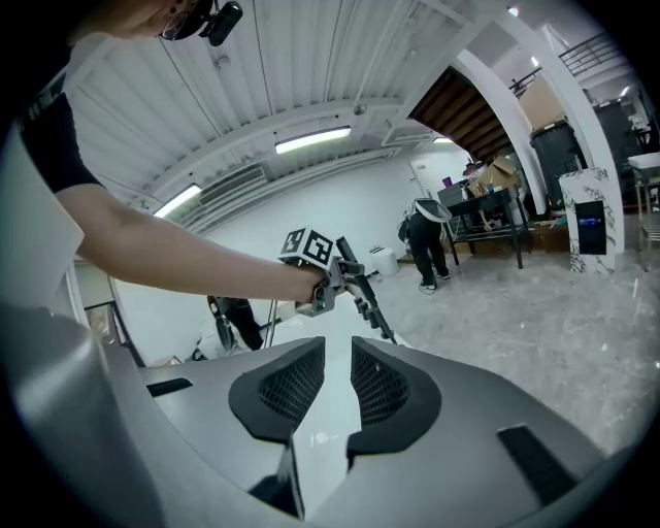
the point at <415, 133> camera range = 2.83m.
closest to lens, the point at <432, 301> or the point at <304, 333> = The point at <304, 333>.
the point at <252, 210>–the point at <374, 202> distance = 2.74m.
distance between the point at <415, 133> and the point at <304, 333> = 4.56m.
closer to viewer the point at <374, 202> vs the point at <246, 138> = The point at <246, 138>.
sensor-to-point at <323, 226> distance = 3.26m.
